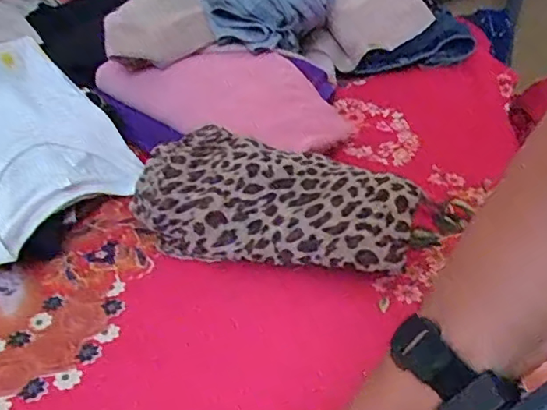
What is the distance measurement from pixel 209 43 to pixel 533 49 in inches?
39.94

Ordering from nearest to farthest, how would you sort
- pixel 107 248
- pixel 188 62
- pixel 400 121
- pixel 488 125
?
pixel 107 248
pixel 188 62
pixel 400 121
pixel 488 125

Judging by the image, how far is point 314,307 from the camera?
50.7 centimetres

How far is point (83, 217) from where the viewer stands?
0.58m

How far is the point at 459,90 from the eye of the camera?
3.155 ft

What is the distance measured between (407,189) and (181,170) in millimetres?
223

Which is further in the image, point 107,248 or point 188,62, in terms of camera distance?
point 188,62

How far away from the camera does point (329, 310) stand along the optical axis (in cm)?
50.3

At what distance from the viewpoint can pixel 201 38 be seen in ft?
2.30

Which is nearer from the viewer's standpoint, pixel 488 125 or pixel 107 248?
pixel 107 248

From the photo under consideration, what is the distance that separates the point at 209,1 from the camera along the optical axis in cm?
73.9

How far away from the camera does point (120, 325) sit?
0.49 meters

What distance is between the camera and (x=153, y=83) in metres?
0.69

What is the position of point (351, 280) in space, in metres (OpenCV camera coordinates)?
(0.073, 0.071, 0.522)

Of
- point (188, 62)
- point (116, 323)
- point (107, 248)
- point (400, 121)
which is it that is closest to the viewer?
point (116, 323)

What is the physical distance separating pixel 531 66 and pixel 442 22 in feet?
2.05

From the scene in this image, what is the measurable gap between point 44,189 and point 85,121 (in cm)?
10.3

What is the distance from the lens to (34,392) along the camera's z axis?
43.1 cm

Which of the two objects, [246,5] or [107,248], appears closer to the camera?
[107,248]

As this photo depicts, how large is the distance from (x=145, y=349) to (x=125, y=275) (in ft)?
0.29

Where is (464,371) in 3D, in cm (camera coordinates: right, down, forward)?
(9.1, 8.0, 26.9)

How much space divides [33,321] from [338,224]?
282mm

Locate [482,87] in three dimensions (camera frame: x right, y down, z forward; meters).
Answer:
(0.365, -0.205, 0.980)
